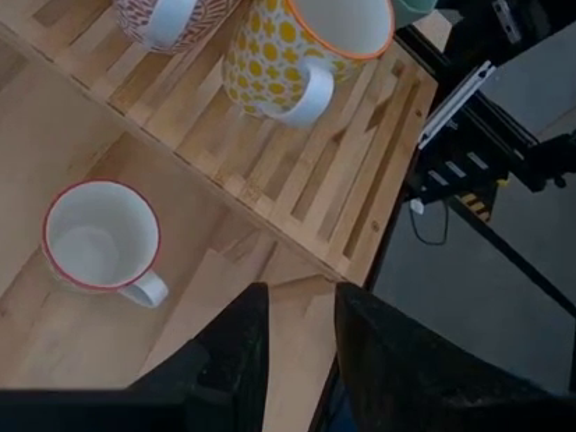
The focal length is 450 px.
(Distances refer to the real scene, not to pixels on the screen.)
How long would a straight line from the spot at x=35, y=135 to the spot at x=7, y=369 be? Tell me briefly. Answer: roughly 21.2 cm
How far back from the lens is the spot at x=304, y=322? Tell me briefly. Answer: Its depth is about 50.6 cm.
For the spot at x=222, y=371 and the spot at x=282, y=311, which is farther from the camera? Tell me briefly. Answer: Farther: the spot at x=282, y=311
